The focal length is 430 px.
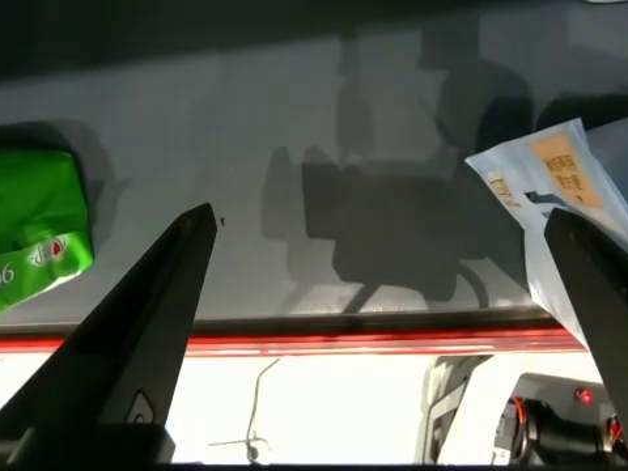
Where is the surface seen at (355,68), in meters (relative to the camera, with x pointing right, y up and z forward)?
(0.020, 0.078, 0.201)

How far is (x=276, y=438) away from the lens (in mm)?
1203

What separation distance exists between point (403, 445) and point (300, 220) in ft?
3.681

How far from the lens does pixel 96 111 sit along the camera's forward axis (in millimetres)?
232

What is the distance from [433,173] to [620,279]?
111 millimetres

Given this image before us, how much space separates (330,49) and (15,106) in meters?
0.172

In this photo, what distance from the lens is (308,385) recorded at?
115.7 cm

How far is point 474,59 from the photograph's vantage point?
18.8 centimetres

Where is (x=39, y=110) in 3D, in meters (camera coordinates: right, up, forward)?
(-0.143, 0.066, 0.241)

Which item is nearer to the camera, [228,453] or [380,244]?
[380,244]

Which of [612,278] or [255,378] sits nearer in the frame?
[612,278]

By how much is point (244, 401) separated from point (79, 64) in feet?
3.615

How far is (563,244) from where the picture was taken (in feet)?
0.370

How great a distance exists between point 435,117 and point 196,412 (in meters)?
1.217

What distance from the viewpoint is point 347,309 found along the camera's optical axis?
204 mm

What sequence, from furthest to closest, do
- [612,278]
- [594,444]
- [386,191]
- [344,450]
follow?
1. [344,450]
2. [594,444]
3. [386,191]
4. [612,278]

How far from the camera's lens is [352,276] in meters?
0.203

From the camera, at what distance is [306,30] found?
206 millimetres

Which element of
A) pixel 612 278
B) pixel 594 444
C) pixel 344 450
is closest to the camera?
pixel 612 278

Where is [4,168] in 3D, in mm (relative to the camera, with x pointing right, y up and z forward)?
(-131, 29, 196)

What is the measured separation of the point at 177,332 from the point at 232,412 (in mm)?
1208

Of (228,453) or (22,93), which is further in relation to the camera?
(228,453)

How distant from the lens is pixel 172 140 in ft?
0.731
